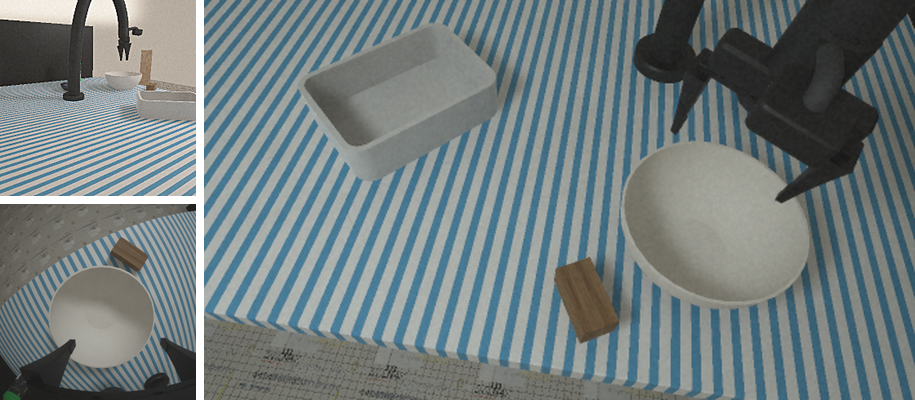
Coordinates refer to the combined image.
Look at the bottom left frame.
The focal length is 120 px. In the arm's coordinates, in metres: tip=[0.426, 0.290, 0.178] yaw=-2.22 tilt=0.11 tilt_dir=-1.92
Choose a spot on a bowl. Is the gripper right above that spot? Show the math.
Bowl: at (102, 316)
Spot straight below the gripper: (108, 314)
Error right in the image ≈ -0.014 m
Error up in the image ≈ -0.003 m
Image right, in the arm's axes = (cos(yaw), sin(yaw)) = (cos(-2.22), sin(-2.22)) = (-0.605, -0.797)
Image up, in the arm's axes = (-sin(yaw), cos(yaw)) = (0.797, -0.605)
Move = error right · image right + error up · image up = -0.014 · (-0.605, -0.797) + (-0.003) · (0.797, -0.605) = (0.006, 0.013) m
New position = tip + move = (0.426, 0.290) + (0.006, 0.013) = (0.432, 0.303) m
Distance to move = √(0.006² + 0.013²) = 0.014 m
Lined up (within 0.02 m)? 0.014 < 0.02, so yes
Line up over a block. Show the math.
Block: at (129, 254)
Spot straight below the gripper: (108, 314)
Error right in the image ≈ 0.040 m
Error up in the image ≈ 0.129 m
Image right, in the arm's axes = (cos(yaw), sin(yaw)) = (cos(-2.22), sin(-2.22)) = (-0.605, -0.797)
Image up, in the arm's axes = (-sin(yaw), cos(yaw)) = (0.797, -0.605)
Move = error right · image right + error up · image up = 0.040 · (-0.605, -0.797) + 0.129 · (0.797, -0.605) = (0.079, -0.110) m
New position = tip + move = (0.426, 0.290) + (0.079, -0.110) = (0.505, 0.180) m
Distance to move = √(0.079² + (-0.110)²) = 0.135 m
Lined up already (within 0.02 m)? 0.135 ≥ 0.02, so no
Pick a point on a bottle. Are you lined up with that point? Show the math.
Bottle: at (16, 389)
Spot straight below the gripper: (108, 314)
Error right in the image ≈ -0.262 m
Error up in the image ≈ -0.199 m
Image right, in the arm's axes = (cos(yaw), sin(yaw)) = (cos(-2.22), sin(-2.22)) = (-0.605, -0.797)
Image up, in the arm's axes = (-sin(yaw), cos(yaw)) = (0.797, -0.605)
Move = error right · image right + error up · image up = -0.262 · (-0.605, -0.797) + (-0.199) · (0.797, -0.605) = (0.000, 0.329) m
New position = tip + move = (0.426, 0.290) + (0.000, 0.329) = (0.426, 0.619) m
Distance to move = √(0.000² + 0.329²) = 0.329 m
Lined up (within 0.02 m)? 0.329 ≥ 0.02, so no
